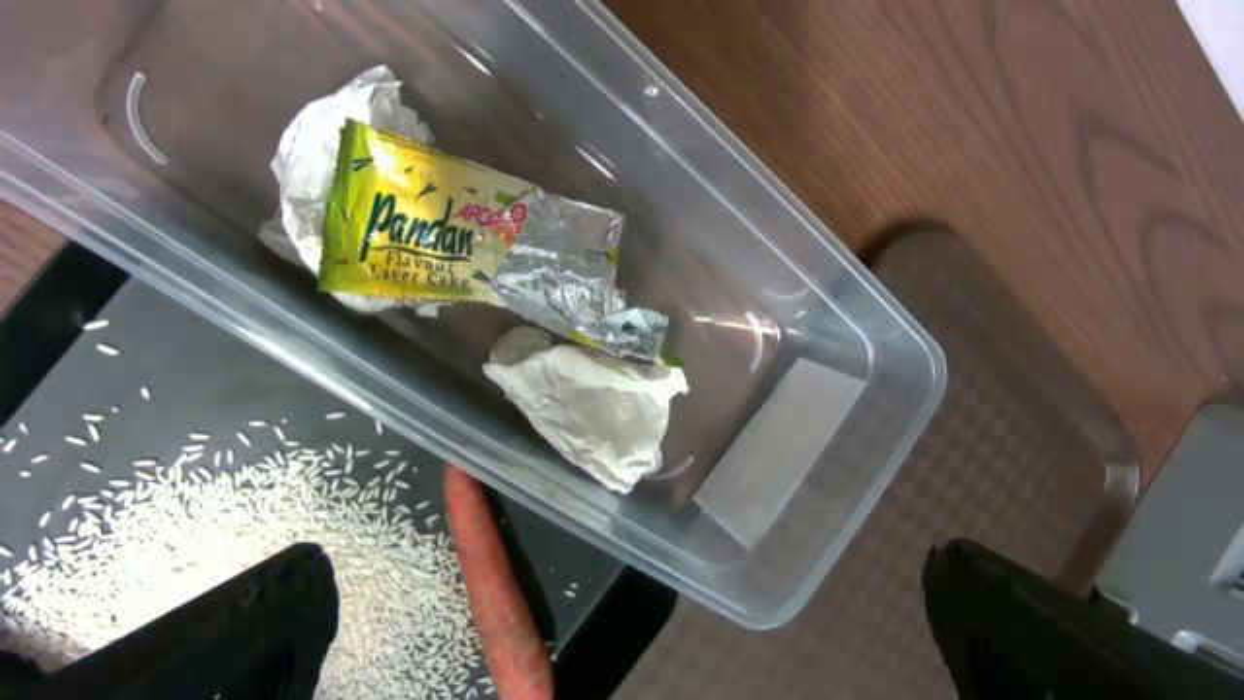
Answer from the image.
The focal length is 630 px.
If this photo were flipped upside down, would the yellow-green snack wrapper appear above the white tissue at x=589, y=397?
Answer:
No
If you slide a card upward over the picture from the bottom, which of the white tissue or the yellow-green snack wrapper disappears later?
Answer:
The yellow-green snack wrapper
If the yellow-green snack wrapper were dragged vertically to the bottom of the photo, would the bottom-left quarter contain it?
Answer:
Yes
